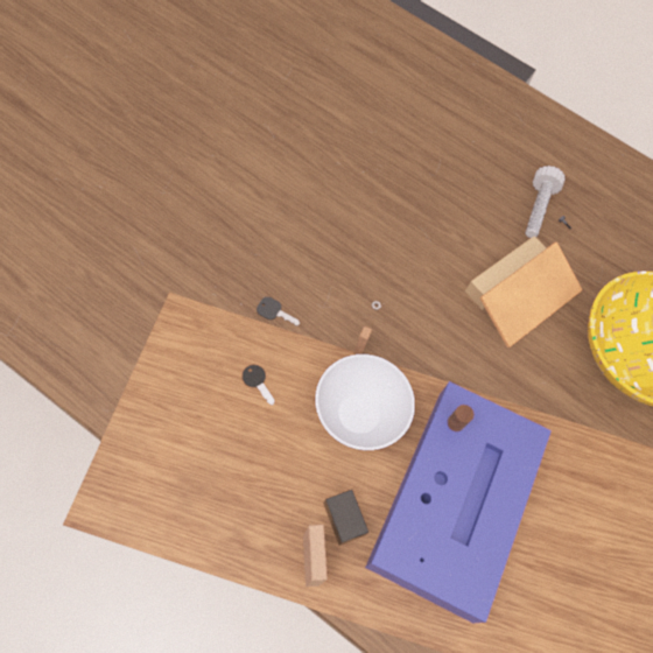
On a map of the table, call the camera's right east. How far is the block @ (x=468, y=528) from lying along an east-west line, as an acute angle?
64°

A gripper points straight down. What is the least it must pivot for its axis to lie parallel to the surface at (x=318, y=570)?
89°

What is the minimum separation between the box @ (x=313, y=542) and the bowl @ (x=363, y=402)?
9 cm

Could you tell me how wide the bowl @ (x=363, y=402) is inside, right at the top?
10 cm

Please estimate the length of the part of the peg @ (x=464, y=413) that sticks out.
3 cm

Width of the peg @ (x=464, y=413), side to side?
2 cm

